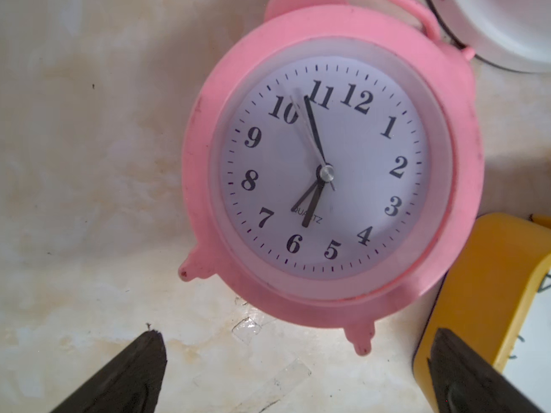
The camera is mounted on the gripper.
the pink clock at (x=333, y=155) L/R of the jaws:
right
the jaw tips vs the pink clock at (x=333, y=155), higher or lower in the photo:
lower
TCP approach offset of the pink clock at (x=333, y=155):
0.04 m
